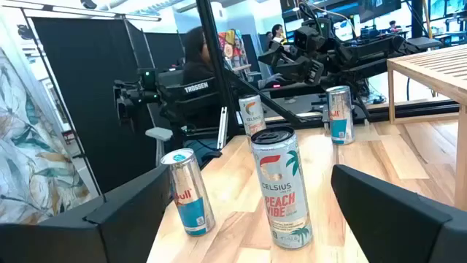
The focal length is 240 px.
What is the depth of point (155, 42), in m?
2.930
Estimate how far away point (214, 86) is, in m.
0.804
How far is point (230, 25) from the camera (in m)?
4.947
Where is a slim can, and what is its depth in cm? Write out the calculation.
Position in the image: (339, 97)
Edge pixels: (337, 86), (344, 144)
Size in pixels = √((344 − 337)² + (144 − 86)²) = 58 px
Actual size ≈ 14.0 cm
Depth = focal length × actual size ÷ size in pixels = 240 × 14.0 ÷ 58 = 57.9 cm
